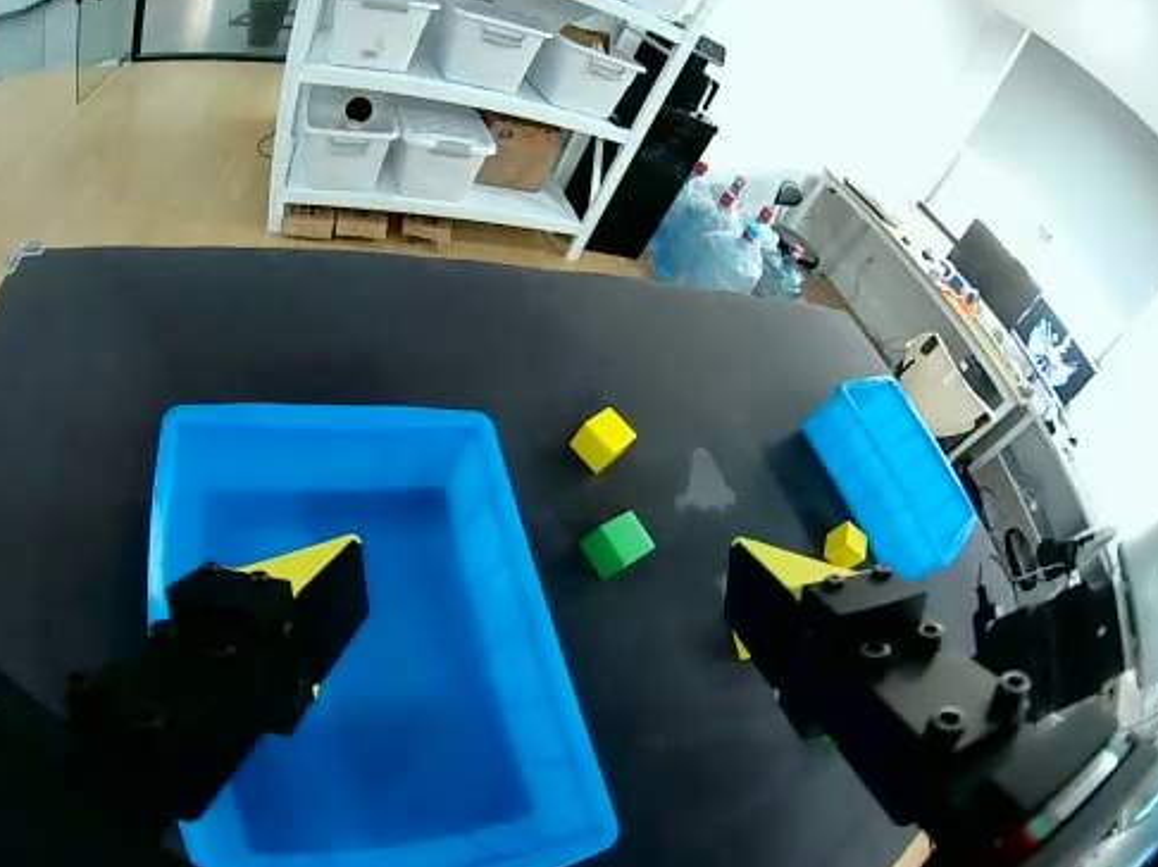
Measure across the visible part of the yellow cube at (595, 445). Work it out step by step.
True span ≈ 4.3 cm
Edge pixels: (580, 461), (622, 419)
Span in pixels = sqrt((622 - 580)^2 + (461 - 419)^2) = 59 px
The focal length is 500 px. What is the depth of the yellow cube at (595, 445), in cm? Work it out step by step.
Depth = focal length * true span / span in pixels = 500 * 4.3 / 59 = 36.4 cm
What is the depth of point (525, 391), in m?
0.381
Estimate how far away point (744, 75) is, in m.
2.049
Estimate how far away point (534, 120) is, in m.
1.526
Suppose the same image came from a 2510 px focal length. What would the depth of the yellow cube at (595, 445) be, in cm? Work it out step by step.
Depth = focal length * true span / span in pixels = 2510 * 4.3 / 59 = 182.9 cm
